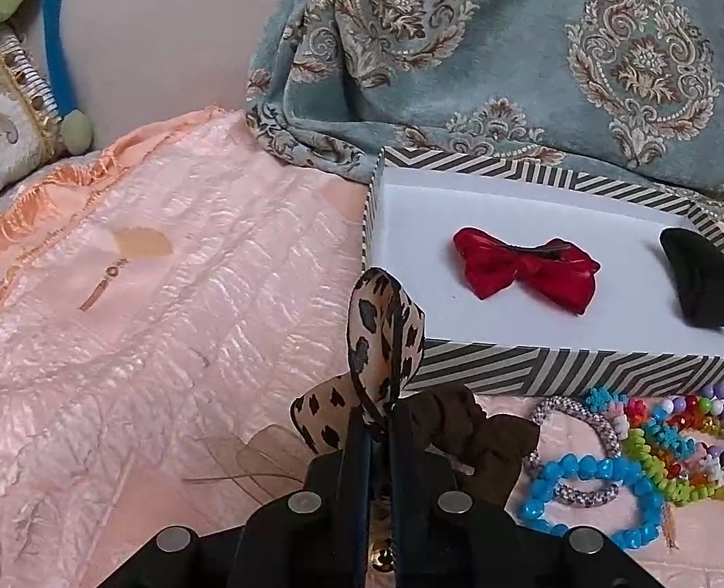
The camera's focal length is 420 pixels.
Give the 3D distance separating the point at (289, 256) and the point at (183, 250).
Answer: 9.6 cm
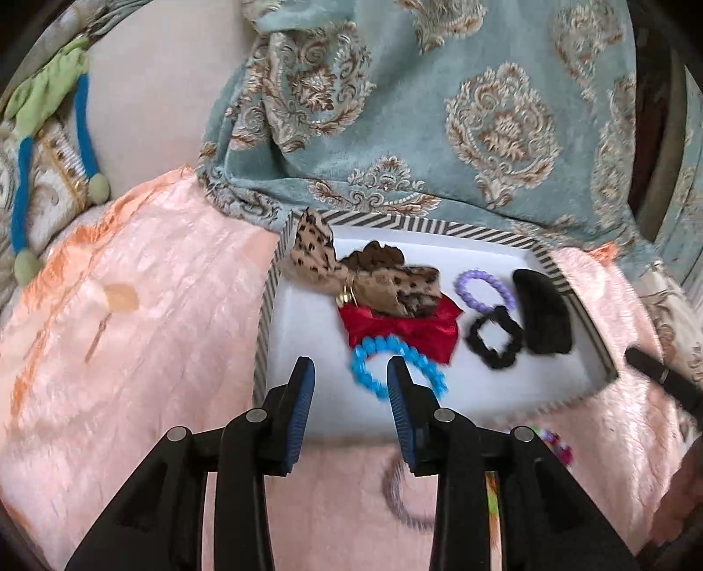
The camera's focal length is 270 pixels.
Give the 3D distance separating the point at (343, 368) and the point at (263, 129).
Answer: 33.8 cm
